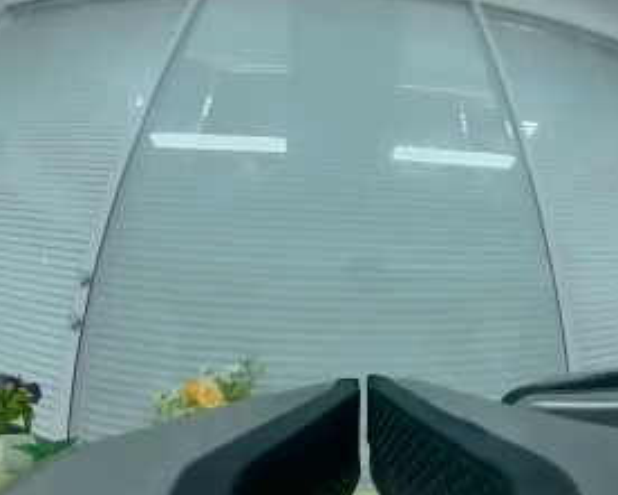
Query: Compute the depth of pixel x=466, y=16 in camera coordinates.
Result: 1034 mm
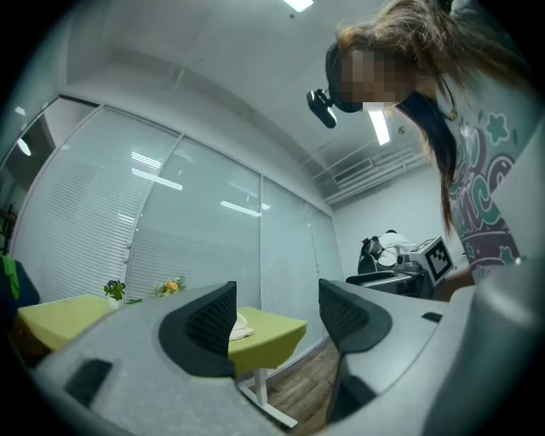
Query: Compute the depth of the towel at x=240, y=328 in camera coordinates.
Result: 469 mm
